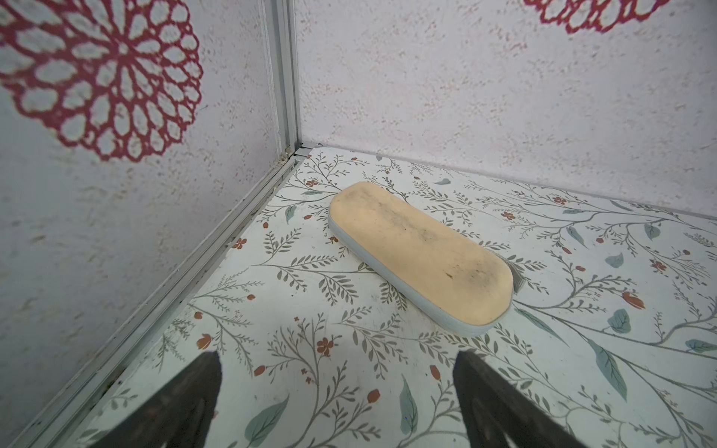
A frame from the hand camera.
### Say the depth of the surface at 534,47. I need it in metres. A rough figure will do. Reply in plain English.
The surface at 534,47 has a depth from the camera of 0.32 m.

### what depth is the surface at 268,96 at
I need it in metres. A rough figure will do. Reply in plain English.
Measured from the camera, the surface at 268,96 is 0.42 m away.

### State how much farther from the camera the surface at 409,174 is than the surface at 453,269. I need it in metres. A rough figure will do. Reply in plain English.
From the camera, the surface at 409,174 is more distant than the surface at 453,269 by 0.18 m.

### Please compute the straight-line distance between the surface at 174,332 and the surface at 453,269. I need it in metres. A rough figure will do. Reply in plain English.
The surface at 174,332 and the surface at 453,269 sit about 0.23 m from each other.

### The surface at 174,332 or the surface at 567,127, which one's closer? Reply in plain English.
The surface at 567,127 and the surface at 174,332 differ in depth, and the closer of them is the surface at 174,332.

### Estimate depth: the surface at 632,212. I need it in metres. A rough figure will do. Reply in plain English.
The distance from the camera to the surface at 632,212 is 0.33 m.

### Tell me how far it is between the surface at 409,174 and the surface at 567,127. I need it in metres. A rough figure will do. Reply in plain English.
The distance from the surface at 409,174 to the surface at 567,127 is 0.23 m.

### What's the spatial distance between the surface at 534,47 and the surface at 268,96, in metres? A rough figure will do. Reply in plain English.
distance from the surface at 534,47 to the surface at 268,96 is roughly 0.38 m

